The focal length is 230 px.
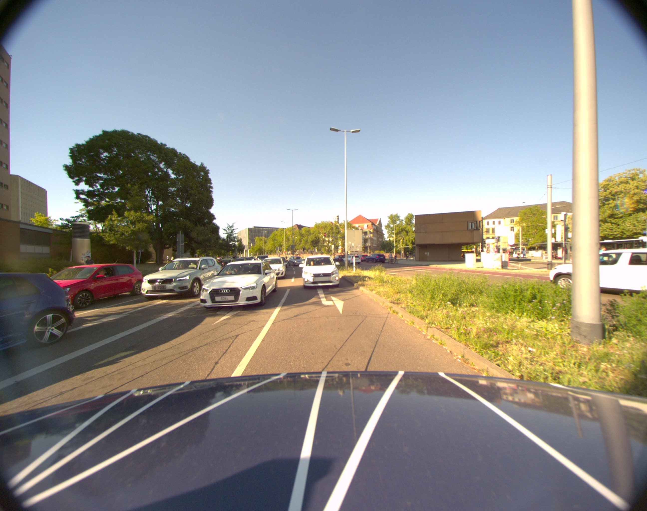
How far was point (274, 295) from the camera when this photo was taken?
371 inches

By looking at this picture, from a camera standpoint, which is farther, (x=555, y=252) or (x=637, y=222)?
(x=637, y=222)

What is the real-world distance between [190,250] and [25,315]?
1613 inches

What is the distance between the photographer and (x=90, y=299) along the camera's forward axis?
7.92 meters

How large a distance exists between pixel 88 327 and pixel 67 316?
161 cm

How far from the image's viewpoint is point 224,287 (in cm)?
638

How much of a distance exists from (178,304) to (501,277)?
17.0m

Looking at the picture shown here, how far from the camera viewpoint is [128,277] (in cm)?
977

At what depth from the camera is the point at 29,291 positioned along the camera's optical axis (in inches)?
166

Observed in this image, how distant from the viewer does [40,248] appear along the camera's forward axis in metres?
24.5

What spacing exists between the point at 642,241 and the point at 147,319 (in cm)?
4105

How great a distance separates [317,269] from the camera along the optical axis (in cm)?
1032

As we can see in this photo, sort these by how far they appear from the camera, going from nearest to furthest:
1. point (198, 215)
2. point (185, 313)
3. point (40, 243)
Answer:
point (185, 313) < point (40, 243) < point (198, 215)

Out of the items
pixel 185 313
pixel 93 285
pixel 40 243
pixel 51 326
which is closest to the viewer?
pixel 51 326

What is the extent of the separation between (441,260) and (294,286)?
32.9 metres

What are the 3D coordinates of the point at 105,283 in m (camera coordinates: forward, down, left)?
(8.59, 0.98, 8.28)

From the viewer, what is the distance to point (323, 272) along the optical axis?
9.93 m

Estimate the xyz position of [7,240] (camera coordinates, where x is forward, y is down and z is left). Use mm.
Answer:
(19747, -1491, 27618)

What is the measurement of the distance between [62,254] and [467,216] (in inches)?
2110

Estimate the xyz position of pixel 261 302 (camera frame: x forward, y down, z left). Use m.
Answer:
(6.90, 1.35, 1.92)

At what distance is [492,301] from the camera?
4998 mm

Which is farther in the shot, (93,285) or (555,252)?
(555,252)
